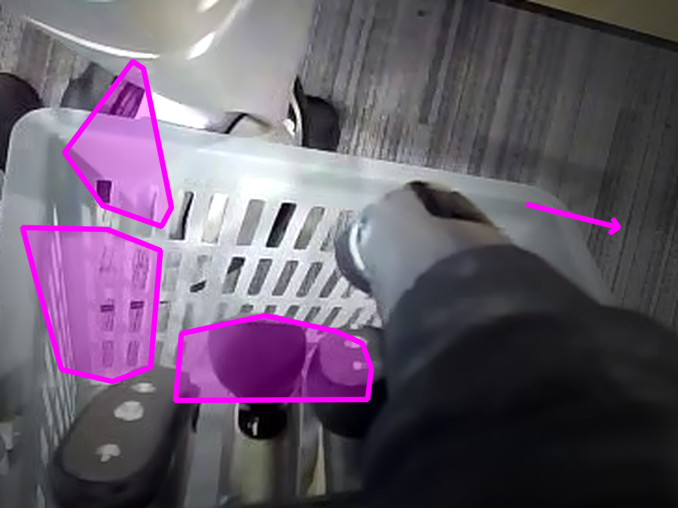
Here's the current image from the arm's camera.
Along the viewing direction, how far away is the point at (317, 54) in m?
0.713

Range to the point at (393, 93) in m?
0.716

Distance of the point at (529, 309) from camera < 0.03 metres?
No

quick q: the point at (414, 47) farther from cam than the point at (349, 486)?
Yes

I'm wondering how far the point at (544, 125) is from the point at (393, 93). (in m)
0.198

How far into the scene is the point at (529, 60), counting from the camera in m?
0.723

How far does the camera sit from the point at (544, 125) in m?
0.724

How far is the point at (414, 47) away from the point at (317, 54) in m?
0.120

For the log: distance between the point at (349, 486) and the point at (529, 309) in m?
0.045

